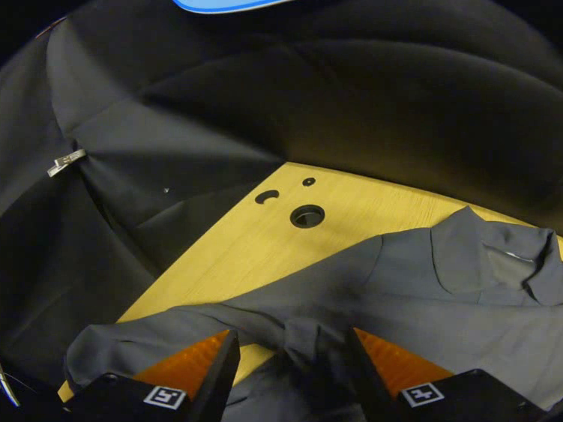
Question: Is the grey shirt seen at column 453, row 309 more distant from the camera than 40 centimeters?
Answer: no

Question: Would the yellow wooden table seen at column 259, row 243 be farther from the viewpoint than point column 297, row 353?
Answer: yes

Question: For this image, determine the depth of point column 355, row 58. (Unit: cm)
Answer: 19.3 centimeters

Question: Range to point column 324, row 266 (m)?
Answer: 0.270 meters

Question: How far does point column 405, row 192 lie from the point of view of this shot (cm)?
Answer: 35.4 centimeters

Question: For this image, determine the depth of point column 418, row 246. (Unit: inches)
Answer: 9.9 inches

